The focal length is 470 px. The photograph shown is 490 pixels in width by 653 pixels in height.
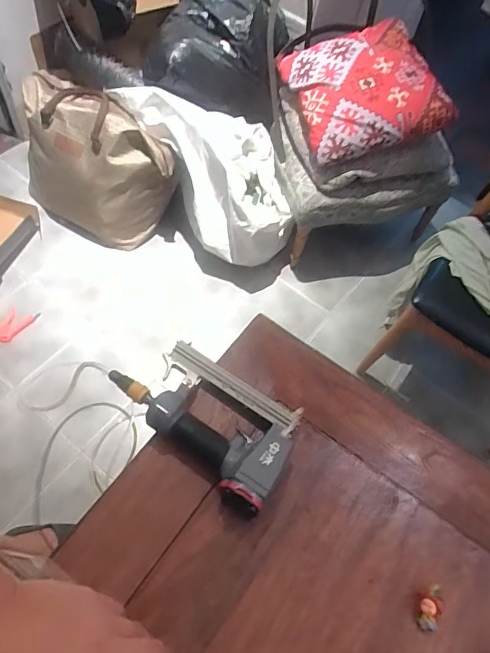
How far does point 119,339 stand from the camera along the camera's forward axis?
1558 millimetres

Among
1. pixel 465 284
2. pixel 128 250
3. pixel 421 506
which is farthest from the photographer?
pixel 128 250

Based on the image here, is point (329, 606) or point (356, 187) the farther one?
point (356, 187)

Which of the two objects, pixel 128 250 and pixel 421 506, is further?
pixel 128 250

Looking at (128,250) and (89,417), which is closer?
(89,417)

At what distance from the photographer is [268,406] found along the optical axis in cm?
65.3

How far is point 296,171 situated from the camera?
1.51 metres

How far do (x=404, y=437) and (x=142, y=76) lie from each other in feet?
4.68

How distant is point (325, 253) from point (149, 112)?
0.77m

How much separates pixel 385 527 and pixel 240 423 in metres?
0.24

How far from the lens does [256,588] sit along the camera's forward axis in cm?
56.7

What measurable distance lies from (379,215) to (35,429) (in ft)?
4.15

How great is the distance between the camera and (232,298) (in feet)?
5.42

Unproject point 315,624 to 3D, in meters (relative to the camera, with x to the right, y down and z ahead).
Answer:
(0.084, 0.356, 0.555)

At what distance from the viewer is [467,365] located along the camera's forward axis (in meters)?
1.52

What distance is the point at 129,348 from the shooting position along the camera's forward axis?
1.55 metres

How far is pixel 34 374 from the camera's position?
56.60 inches

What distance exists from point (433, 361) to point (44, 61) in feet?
5.83

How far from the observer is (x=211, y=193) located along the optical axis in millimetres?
1525

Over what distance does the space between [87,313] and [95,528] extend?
112.0 centimetres

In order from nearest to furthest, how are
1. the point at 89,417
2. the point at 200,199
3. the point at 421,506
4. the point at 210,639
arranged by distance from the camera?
the point at 210,639
the point at 421,506
the point at 89,417
the point at 200,199

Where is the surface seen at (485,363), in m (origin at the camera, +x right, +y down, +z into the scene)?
(0.772, 0.118, 1.494)

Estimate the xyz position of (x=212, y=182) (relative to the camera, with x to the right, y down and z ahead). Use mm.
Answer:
(-105, -460, 1490)
